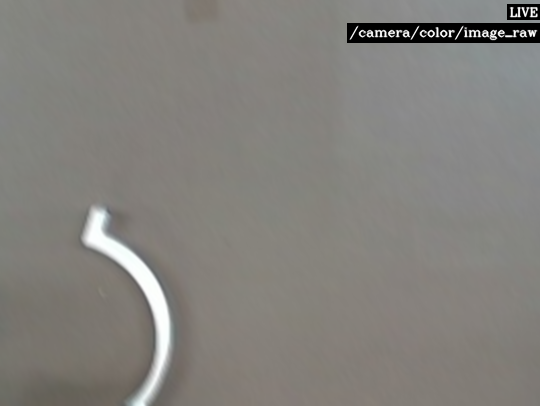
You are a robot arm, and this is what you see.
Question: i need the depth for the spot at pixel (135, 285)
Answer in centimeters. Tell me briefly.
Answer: Roughly 57.5 cm from the viewpoint.

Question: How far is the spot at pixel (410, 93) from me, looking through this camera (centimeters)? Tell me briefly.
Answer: Maybe 56.7 cm.

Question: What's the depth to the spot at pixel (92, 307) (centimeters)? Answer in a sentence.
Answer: It's roughly 57.6 cm from the lens.

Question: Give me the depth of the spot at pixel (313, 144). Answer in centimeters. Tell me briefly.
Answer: Estimated at 56.9 cm.

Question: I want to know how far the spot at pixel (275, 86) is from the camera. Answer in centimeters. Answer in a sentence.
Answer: That's 56.5 cm.

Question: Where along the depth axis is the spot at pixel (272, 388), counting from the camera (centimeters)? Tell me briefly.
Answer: Approximately 58.4 cm.

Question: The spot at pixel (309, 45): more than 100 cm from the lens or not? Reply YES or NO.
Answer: NO.

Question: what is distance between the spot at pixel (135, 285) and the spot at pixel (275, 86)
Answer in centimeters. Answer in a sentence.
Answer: It's about 17.8 cm.

